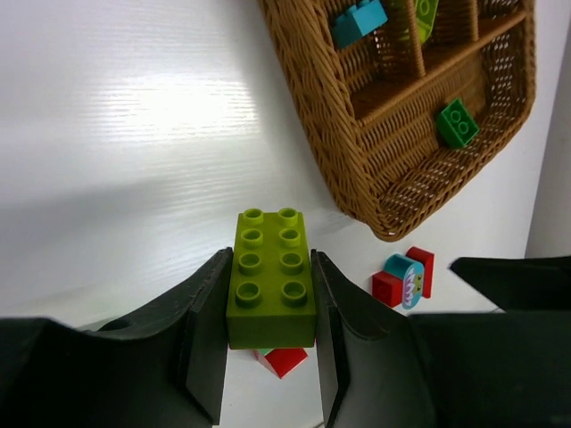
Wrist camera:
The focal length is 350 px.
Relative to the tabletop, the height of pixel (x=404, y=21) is 51 mm.
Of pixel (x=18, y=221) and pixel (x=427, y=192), pixel (x=18, y=221) is lower.
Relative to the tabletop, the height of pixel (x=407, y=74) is 44 mm.
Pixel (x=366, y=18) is 39 mm above the tabletop.
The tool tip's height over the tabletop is 145 mm.
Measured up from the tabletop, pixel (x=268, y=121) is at 0 mm.
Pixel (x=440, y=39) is 21 mm above the tabletop.
